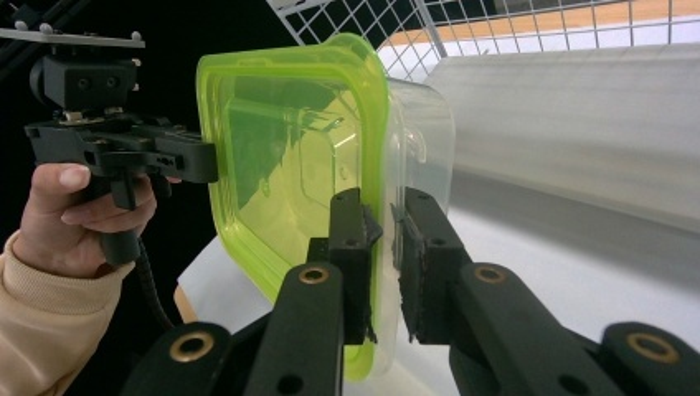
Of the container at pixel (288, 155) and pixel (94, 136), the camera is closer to the container at pixel (288, 155).
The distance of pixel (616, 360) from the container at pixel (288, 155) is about 0.15 meters.
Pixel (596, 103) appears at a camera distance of 0.29 meters.
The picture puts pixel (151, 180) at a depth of 0.26 meters.
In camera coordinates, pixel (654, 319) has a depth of 0.20 meters.
